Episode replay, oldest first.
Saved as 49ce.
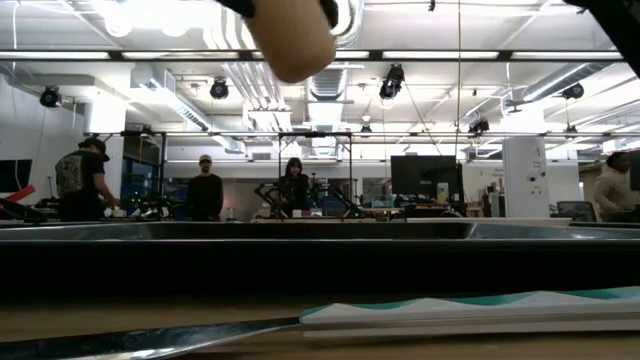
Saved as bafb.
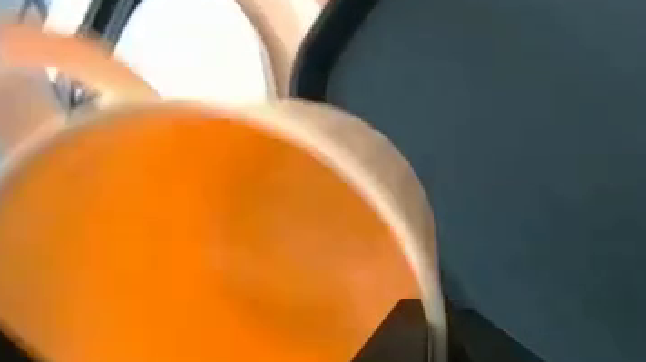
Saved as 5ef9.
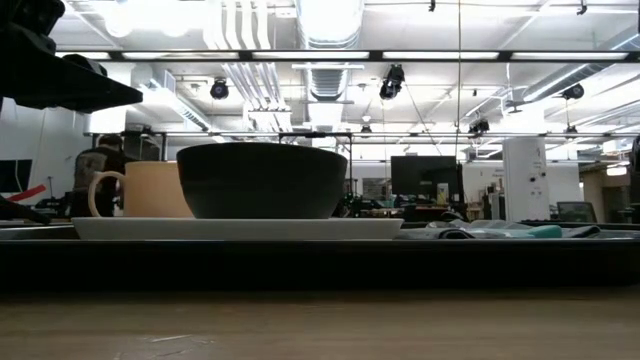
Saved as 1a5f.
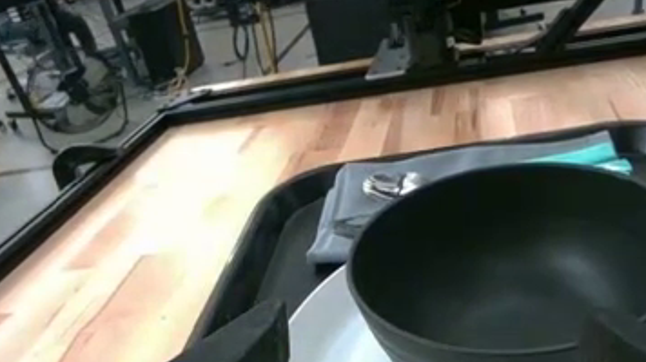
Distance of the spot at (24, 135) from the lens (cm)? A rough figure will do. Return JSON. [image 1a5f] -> {"value_cm": 459}
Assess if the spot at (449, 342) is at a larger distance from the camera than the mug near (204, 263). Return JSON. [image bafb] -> {"value": false}
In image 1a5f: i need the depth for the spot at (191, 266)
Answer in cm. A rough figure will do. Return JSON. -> {"value_cm": 46}
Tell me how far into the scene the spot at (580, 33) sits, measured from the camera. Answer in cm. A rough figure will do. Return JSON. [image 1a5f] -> {"value_cm": 74}
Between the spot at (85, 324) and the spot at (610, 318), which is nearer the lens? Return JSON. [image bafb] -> {"value": "spot at (85, 324)"}
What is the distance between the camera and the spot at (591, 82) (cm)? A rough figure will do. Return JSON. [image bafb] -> {"value_cm": 32}
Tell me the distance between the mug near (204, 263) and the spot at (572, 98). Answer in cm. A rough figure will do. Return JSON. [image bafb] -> {"value_cm": 26}
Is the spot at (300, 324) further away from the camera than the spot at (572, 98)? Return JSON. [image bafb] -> {"value": false}
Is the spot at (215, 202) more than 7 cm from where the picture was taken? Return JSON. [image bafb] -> {"value": true}
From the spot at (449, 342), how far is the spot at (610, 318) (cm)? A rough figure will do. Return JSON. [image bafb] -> {"value_cm": 27}
